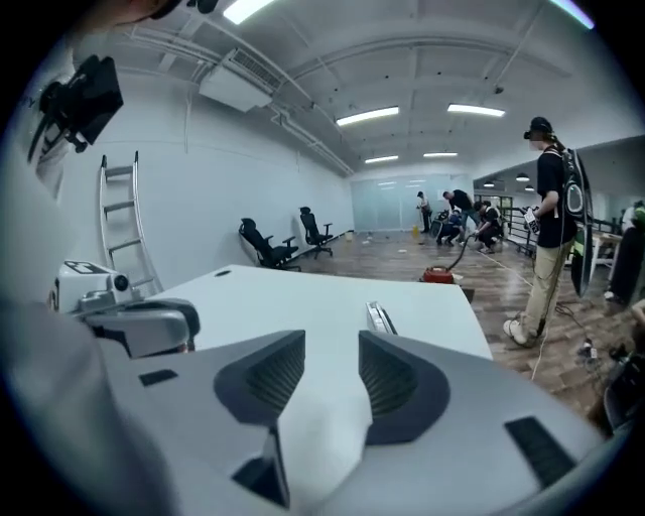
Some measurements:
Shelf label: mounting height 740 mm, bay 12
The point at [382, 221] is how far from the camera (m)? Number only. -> 5.77
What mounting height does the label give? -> The label gives a mounting height of 740 mm.
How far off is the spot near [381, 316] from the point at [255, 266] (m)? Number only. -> 2.53
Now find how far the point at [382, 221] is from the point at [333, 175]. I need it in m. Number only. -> 2.60
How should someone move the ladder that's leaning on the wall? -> Hold both rails and keep it steady.
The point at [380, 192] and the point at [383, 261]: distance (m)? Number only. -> 3.95
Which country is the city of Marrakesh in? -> Marrakesh is in Morocco.
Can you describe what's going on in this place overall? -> This is a large indoor room with white walls, a wood-look floor and long ceiling lights, seen from behind a gripper over a white table. Two black office chairs and a ladder are near the left wall, and a person with a backpack stands on the right. A few more people are gathered in the background, some of them bending or crouching.
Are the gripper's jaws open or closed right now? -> They are open.
